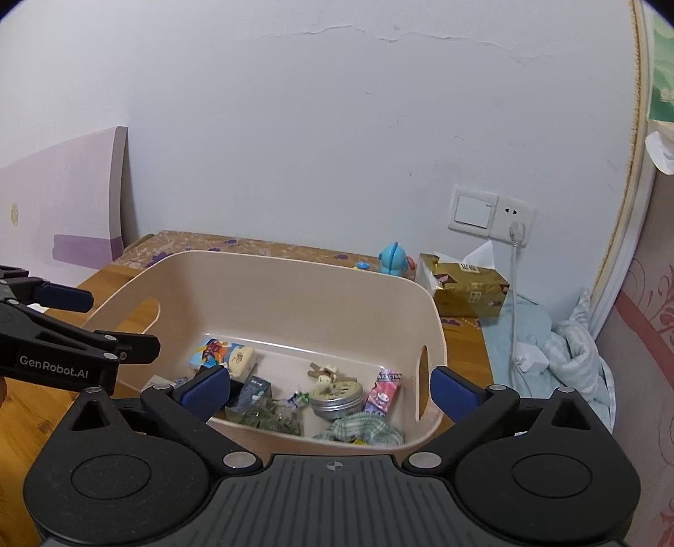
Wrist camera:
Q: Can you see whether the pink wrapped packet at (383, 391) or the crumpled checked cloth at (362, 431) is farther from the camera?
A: the pink wrapped packet
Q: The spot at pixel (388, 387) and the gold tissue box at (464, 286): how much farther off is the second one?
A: 131 millimeters
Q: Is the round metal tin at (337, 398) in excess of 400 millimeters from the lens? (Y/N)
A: N
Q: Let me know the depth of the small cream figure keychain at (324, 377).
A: 335 millimeters
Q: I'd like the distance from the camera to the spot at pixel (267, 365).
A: 359 millimeters
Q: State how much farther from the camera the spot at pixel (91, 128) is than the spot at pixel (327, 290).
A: 266 millimeters
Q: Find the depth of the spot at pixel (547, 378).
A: 445 millimeters
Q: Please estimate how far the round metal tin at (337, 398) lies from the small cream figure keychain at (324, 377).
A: 44 millimeters
